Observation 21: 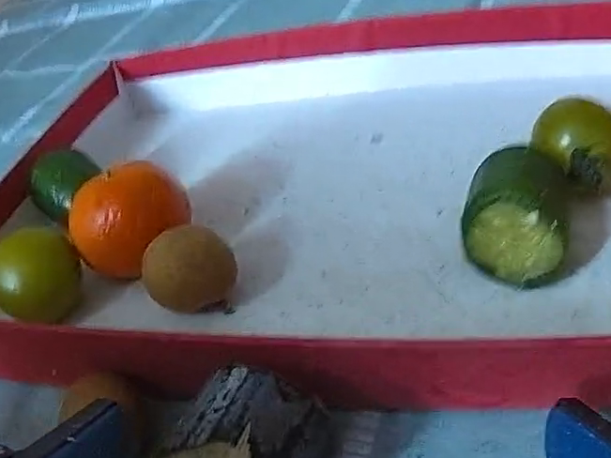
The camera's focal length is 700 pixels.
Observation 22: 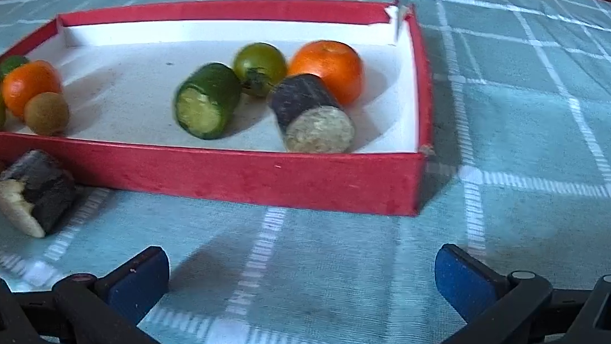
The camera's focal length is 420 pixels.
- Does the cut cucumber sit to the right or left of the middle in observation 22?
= left
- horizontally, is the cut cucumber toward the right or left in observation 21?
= right
